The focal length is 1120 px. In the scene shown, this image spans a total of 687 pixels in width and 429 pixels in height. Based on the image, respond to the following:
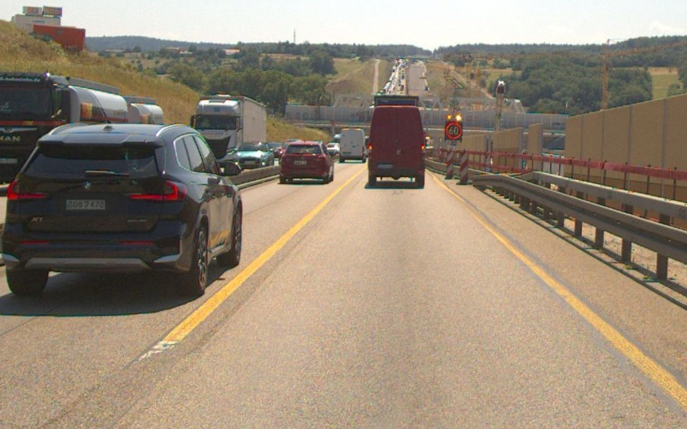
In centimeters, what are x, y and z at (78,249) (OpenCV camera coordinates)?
(-226, 28, 986)

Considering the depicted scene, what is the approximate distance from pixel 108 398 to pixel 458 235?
40.2ft

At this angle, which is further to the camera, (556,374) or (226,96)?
(226,96)

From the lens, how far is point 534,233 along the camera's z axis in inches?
749

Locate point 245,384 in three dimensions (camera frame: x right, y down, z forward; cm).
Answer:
(-60, 100, 715)

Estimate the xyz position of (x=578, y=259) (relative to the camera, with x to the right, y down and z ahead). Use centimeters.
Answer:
(311, 58, 1483)

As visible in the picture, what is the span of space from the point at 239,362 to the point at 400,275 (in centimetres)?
500

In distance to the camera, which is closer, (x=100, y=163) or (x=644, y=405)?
(x=644, y=405)

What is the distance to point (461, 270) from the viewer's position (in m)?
13.5

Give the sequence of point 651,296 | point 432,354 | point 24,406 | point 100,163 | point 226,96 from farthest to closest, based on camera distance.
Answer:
point 226,96
point 651,296
point 100,163
point 432,354
point 24,406

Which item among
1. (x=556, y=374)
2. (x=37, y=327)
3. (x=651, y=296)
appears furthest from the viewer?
(x=651, y=296)

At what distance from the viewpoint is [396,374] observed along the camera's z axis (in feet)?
24.5

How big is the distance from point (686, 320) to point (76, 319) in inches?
207

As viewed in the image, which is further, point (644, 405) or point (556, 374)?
point (556, 374)

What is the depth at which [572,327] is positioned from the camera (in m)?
9.49

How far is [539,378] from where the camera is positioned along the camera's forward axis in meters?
7.39

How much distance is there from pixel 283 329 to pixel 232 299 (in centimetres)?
183

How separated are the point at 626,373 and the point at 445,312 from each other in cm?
288

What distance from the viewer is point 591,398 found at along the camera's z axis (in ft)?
22.3

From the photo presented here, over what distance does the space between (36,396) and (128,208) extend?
337 cm

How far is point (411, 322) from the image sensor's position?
9556 mm

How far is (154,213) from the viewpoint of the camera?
33.0ft

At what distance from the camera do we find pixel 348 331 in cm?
913
